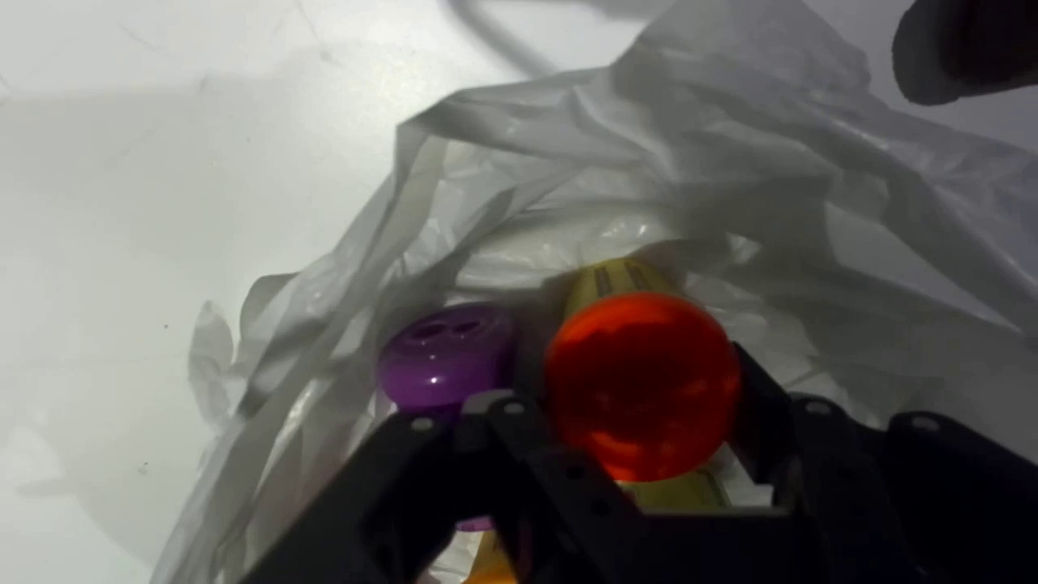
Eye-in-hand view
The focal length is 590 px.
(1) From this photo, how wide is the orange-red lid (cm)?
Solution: 4.6 cm
